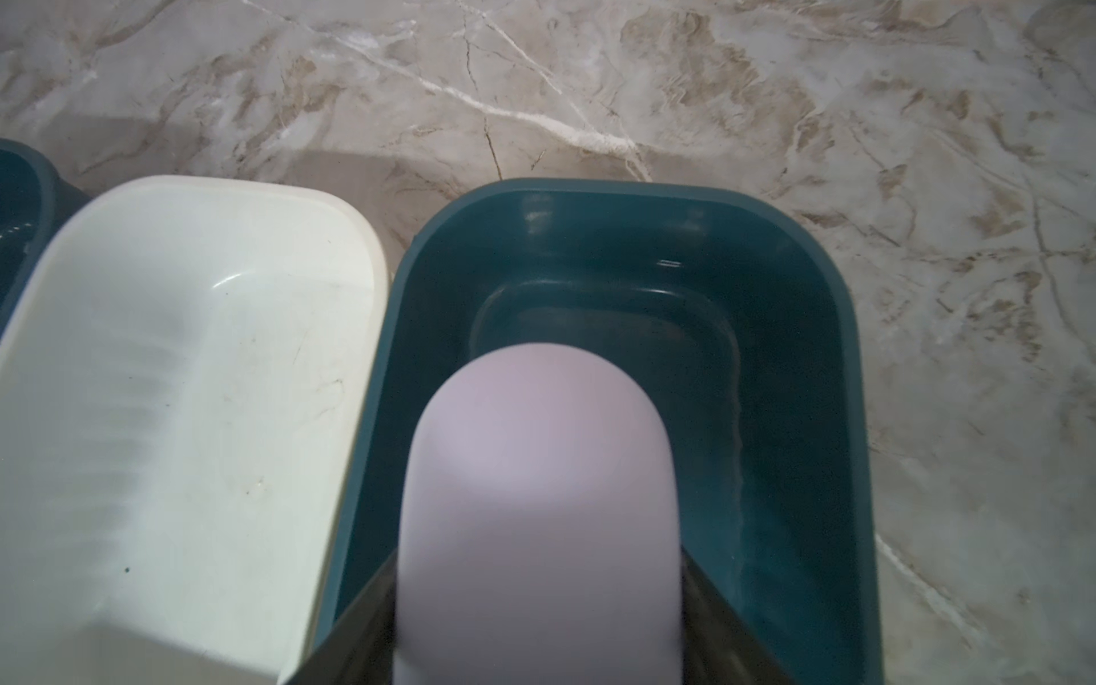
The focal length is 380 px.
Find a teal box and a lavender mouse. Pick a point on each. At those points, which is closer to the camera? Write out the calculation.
Teal box: pixel (592, 196), depth ≈ 15.0 cm
Lavender mouse: pixel (534, 474), depth ≈ 7.1 cm
Compare the depths: 7.1 < 15.0
Closer: lavender mouse
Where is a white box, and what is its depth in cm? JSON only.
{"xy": [178, 356], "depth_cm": 21.2}
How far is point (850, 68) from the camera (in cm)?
22.2
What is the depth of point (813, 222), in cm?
20.4
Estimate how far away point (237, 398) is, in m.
0.209
